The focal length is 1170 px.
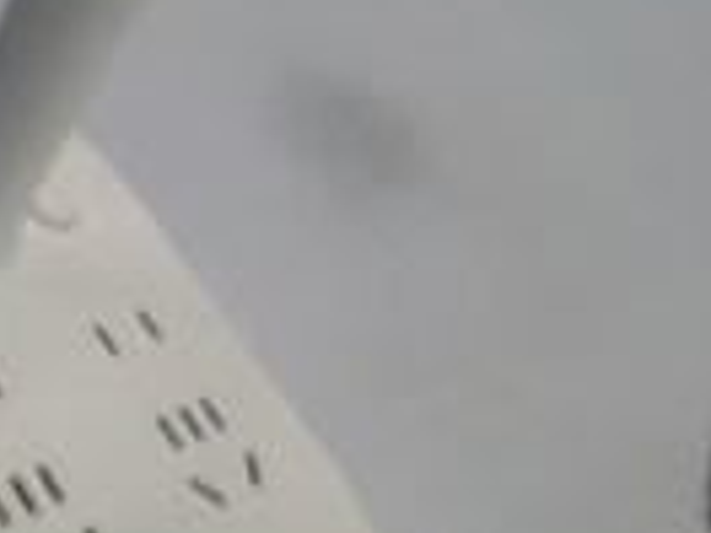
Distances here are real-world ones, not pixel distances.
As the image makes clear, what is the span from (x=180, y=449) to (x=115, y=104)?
0.143m

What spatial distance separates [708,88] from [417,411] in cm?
29.5

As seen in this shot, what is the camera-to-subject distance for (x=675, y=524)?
36.1cm

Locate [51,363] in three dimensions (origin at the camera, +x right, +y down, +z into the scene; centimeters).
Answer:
(-6.1, 2.0, 23.2)

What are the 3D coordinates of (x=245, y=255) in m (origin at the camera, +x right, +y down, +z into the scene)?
(-0.032, -0.003, 0.336)

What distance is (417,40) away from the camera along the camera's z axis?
465mm

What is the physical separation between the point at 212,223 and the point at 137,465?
0.119 meters

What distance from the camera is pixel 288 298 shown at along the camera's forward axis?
334 millimetres

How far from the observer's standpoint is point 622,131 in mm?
502

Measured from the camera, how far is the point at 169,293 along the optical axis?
263 mm

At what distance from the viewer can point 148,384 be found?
24.3cm

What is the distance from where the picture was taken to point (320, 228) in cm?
36.2

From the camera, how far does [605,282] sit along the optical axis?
0.425 meters

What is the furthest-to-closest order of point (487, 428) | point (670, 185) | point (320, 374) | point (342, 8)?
point (670, 185) → point (342, 8) → point (487, 428) → point (320, 374)

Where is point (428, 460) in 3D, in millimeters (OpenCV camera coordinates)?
(17, 51, 323)

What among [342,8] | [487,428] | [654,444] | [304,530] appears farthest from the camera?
[342,8]

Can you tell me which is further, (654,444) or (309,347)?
(654,444)

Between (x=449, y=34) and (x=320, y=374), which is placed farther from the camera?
(x=449, y=34)

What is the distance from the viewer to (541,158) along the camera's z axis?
45.6 cm

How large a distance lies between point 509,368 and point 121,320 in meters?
0.150

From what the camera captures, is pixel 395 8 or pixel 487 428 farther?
pixel 395 8
